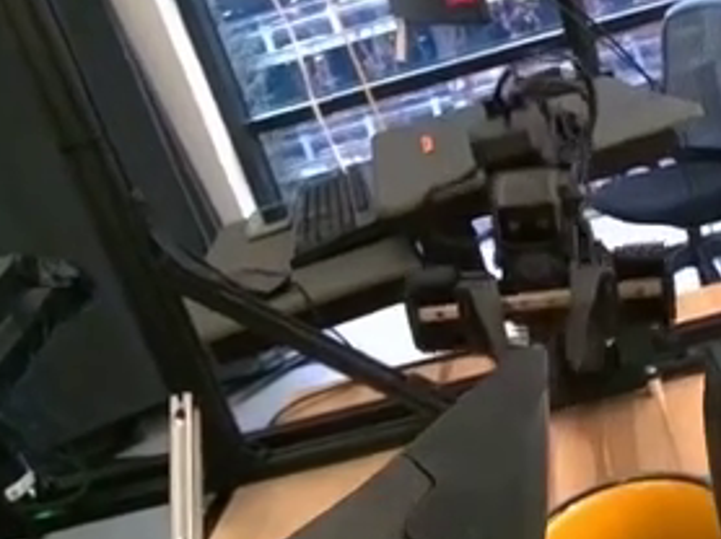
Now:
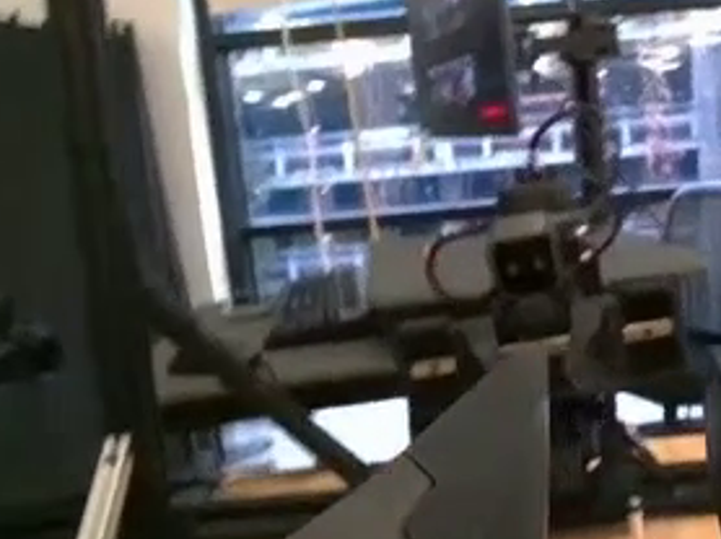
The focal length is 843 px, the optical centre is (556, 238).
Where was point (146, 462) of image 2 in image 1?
[211, 407]
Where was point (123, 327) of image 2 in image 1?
[158, 300]
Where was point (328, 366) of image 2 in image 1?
[352, 279]
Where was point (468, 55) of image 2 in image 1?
out of view
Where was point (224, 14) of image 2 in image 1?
out of view
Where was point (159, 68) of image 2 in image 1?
out of view
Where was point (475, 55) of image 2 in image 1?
out of view
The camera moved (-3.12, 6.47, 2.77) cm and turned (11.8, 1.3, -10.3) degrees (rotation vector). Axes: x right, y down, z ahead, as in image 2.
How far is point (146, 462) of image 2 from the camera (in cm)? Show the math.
Same point in image 1: (211, 407)
Lens distortion: small
Without the rotation = (211, 407) rotated by (-11.8, -1.3, 10.3) degrees = (125, 527)
Disparity in y = 527 − 462 = 65 px
Pixels from centre = 527 − 238 = 289 px
Depth = (focal length × move down − pixels from centre × move ahead) ÷ disparity = (843 × 6.47 − 289 × 2.77) ÷ 65 = (5454.21 − 800.53) ÷ 65 = 4653.68 ÷ 65 = 71.6 cm
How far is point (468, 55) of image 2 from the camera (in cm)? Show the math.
Same point in image 1: out of view, so can't triangulate
Depth ≈ 123.6 cm
